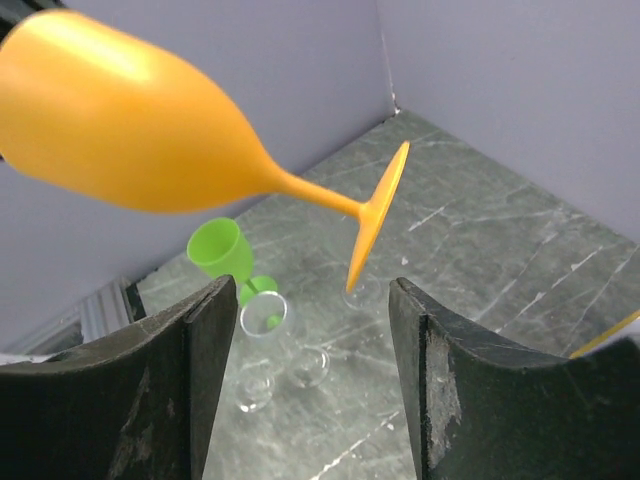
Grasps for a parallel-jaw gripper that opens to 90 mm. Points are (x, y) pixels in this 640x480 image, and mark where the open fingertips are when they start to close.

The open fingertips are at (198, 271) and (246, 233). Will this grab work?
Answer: Yes

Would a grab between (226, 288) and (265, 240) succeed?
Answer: No

